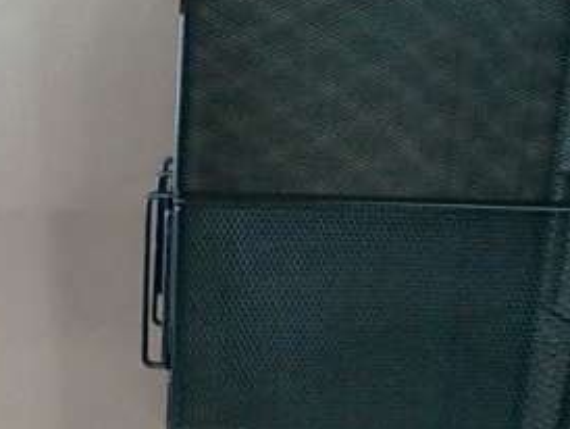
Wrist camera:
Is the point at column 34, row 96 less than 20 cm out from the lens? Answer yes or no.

no

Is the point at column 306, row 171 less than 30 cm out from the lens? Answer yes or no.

no

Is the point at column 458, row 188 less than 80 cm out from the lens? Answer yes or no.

yes

